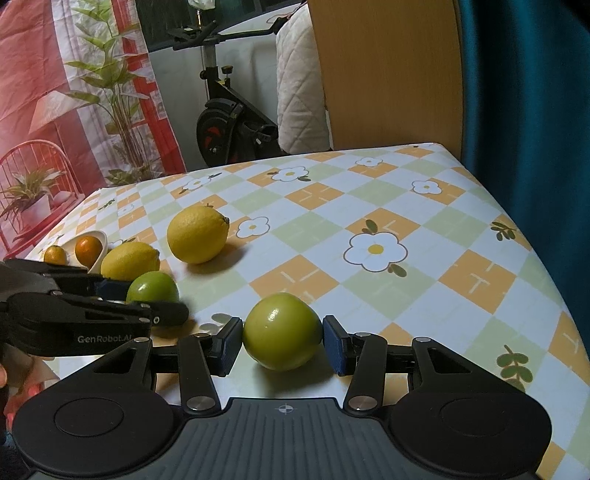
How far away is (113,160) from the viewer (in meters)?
0.963

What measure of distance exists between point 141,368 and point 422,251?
0.758 ft

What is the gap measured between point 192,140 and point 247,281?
1.589 metres

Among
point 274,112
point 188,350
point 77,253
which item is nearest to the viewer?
point 188,350

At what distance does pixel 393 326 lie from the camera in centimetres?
17.6

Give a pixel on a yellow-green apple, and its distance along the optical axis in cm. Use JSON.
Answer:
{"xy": [282, 331], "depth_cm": 12.9}

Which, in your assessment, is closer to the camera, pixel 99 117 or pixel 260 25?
pixel 99 117

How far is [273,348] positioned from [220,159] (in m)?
1.440

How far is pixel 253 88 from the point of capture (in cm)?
132.9

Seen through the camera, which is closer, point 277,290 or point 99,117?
point 277,290

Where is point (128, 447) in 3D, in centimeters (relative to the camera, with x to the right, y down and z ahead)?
(-3.0, 3.7, 3.8)

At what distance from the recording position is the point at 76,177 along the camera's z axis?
0.860 meters

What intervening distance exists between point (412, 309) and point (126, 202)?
555 mm

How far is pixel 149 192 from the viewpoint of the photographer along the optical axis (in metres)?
0.510

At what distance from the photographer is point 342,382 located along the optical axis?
0.155 meters

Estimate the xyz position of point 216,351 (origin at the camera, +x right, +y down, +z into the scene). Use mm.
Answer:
(-25, 35, 98)

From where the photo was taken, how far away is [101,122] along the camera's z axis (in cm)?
85.5

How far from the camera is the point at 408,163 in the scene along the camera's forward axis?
1.215 feet
